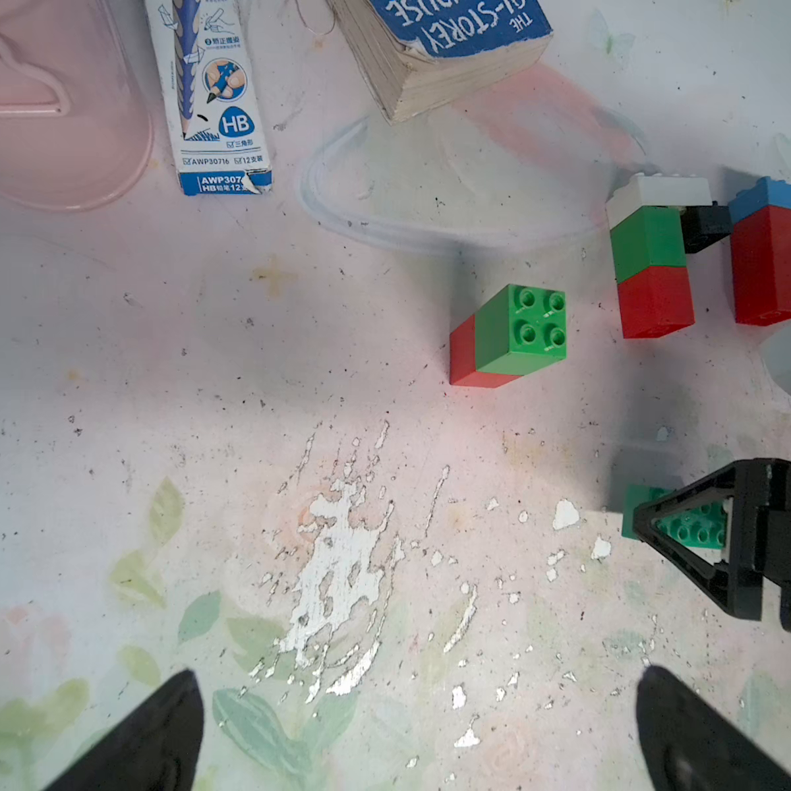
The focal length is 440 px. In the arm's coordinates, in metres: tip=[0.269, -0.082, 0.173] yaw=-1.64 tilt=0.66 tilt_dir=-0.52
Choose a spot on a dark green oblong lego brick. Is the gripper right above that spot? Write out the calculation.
Dark green oblong lego brick: at (523, 333)
Spot straight below the gripper: (326, 552)
Offset right in the image ≈ 0.080 m
Offset up in the image ≈ 0.102 m
Image right, in the arm's axes = (cos(yaw), sin(yaw)) = (cos(-1.64), sin(-1.64)) = (-0.069, -0.998)
Image up, in the arm's axes = (-sin(yaw), cos(yaw)) = (0.998, -0.069)
Move = offset right × image right + offset up × image up = 0.080 × (-0.069, -0.998) + 0.102 × (0.998, -0.069) = (0.096, -0.087) m
Target = tip + move = (0.269, -0.082) + (0.096, -0.087) = (0.365, -0.169) m
Length of the move = √(0.096² + (-0.087)²) = 0.130 m
Lined up (within 0.02 m)? 0.130 ≥ 0.02, so no
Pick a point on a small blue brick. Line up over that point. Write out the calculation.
Small blue brick: at (769, 193)
Spot straight below the gripper: (326, 552)
Offset right in the image ≈ 0.321 m
Offset up in the image ≈ 0.237 m
Image right, in the arm's axes = (cos(yaw), sin(yaw)) = (cos(-1.64), sin(-1.64)) = (-0.069, -0.998)
Image up, in the arm's axes = (-sin(yaw), cos(yaw)) = (0.998, -0.069)
Move = offset right × image right + offset up × image up = 0.321 × (-0.069, -0.998) + 0.237 × (0.998, -0.069) = (0.214, -0.337) m
Target = tip + move = (0.269, -0.082) + (0.214, -0.337) = (0.483, -0.419) m
Length of the move = √(0.214² + (-0.337)²) = 0.399 m
Lined up before moving (within 0.02 m)? 0.399 ≥ 0.02, so no
